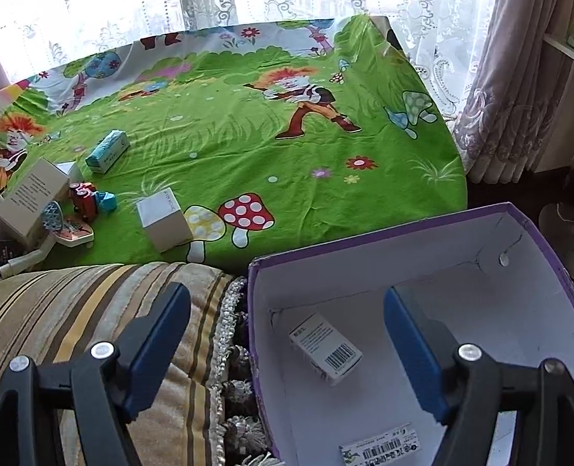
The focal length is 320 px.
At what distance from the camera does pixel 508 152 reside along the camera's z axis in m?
0.902

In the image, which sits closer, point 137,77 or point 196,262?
point 196,262

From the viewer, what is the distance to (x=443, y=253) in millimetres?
346

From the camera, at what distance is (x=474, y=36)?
74.7 cm

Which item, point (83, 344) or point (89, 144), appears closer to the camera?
point (83, 344)

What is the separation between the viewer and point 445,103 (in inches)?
39.38

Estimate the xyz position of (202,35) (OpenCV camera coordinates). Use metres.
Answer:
(-0.206, -0.471, 0.644)

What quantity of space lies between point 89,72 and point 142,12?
0.228 m

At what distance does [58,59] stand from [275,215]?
2.780 ft

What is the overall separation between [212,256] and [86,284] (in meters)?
0.124

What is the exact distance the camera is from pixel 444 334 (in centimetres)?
8.3

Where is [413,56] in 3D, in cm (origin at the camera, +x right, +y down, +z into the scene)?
(40.2, -54.5, 83.8)

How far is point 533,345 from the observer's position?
0.903ft

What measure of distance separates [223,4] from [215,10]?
2.8 centimetres

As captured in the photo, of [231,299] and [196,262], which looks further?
[196,262]

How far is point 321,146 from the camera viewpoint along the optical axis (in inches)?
15.56

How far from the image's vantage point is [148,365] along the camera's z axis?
0.261ft
